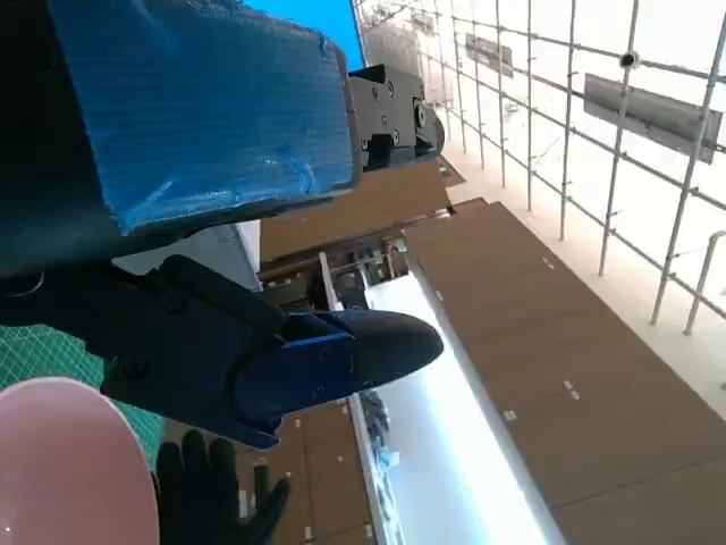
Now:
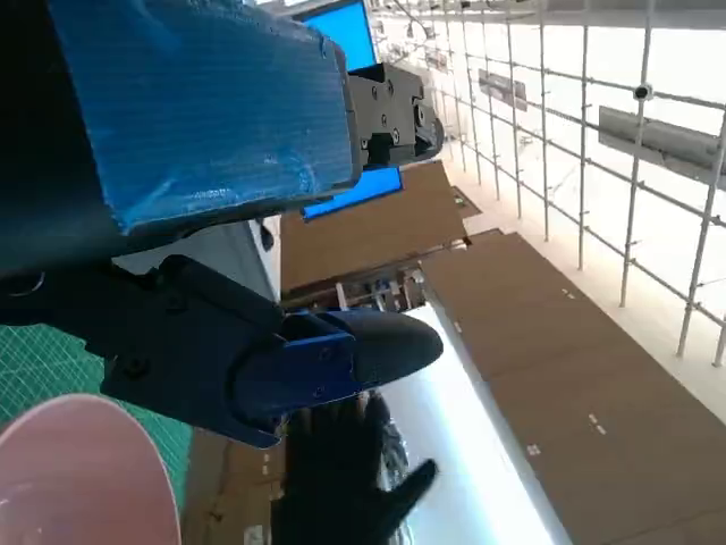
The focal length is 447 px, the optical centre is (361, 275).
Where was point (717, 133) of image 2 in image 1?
[700, 103]
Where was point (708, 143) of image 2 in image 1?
[691, 114]
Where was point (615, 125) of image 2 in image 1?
[600, 94]
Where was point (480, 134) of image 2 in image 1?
[465, 101]
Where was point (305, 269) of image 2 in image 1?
[286, 238]
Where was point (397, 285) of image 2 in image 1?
[381, 254]
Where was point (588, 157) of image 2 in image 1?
[572, 126]
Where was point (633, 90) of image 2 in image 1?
[619, 57]
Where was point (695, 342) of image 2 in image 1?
[669, 311]
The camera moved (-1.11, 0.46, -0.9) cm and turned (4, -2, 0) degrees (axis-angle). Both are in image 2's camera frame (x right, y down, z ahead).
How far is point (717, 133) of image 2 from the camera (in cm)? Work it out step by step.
Match in image 1: (700, 103)
Lens distortion: small
Without the rotation = (700, 103) rotated by (-4, 2, 0) degrees = (717, 134)
Shift in y = 134 - 133 = 1 px, too small to triangulate
Depth: about 243.0 cm
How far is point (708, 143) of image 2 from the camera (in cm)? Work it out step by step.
Match in image 1: (691, 114)
Lens distortion: small
Without the rotation = (691, 114) rotated by (-4, 2, 0) degrees = (708, 145)
Shift in y = 145 - 143 = 2 px, too small to triangulate
Depth: about 247.7 cm
